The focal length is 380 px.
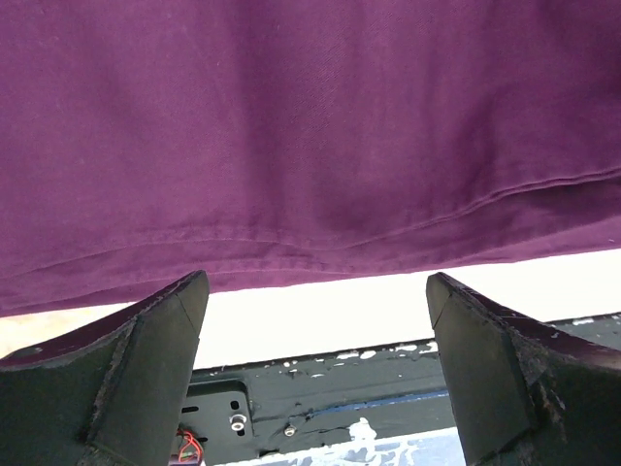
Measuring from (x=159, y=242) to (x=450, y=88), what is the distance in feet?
0.605

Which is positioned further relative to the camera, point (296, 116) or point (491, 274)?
point (491, 274)

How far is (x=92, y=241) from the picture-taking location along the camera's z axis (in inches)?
8.48

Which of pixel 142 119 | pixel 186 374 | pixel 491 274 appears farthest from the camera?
pixel 491 274

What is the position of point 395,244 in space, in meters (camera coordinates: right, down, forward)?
(0.052, 0.007, 0.248)

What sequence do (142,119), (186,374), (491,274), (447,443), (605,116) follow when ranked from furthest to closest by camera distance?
(447,443)
(491,274)
(605,116)
(142,119)
(186,374)

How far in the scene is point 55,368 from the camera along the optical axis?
0.210 feet

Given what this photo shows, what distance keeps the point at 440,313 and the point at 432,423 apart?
0.276 meters

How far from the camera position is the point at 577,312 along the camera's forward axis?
0.313 meters

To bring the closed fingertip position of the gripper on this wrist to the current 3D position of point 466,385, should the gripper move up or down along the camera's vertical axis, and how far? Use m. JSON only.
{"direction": "down", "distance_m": 0.025}

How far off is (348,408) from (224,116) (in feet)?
0.852

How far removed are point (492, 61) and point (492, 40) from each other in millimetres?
10

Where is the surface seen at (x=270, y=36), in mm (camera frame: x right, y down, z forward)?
(-21, -93, 177)

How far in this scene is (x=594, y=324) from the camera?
324mm

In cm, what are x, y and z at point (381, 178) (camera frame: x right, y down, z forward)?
(3.9, -3.3, 22.3)

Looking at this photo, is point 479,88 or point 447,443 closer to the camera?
point 479,88

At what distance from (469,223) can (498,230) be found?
1.9cm

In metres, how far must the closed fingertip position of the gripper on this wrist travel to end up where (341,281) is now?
0.111

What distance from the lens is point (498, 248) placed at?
0.250 meters

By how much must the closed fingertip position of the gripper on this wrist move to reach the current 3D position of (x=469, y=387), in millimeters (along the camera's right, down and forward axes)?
(43, 25, -42)

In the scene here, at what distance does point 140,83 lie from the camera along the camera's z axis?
0.586 feet

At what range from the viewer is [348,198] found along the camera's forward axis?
0.226 meters

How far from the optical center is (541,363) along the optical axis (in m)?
0.072

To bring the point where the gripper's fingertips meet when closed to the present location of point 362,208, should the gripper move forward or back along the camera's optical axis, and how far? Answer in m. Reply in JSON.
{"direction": "forward", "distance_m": 0.082}

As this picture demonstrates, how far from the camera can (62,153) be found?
18.9 centimetres

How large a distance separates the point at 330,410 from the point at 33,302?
9.25 inches

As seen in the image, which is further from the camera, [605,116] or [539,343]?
[605,116]
